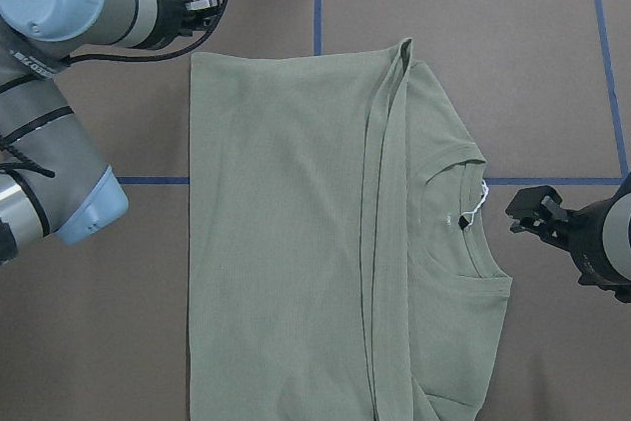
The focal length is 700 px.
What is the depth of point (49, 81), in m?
0.635
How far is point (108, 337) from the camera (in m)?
0.824
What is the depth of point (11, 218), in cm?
59.8
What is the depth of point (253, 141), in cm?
89.6
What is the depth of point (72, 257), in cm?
85.7
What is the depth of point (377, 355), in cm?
80.7
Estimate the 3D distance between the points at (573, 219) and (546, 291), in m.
0.254
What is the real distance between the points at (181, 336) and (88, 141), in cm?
26.7
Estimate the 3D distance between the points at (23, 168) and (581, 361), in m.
0.632
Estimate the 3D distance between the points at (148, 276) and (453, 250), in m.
0.375
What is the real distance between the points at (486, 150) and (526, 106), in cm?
9.1
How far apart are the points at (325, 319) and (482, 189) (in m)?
0.265
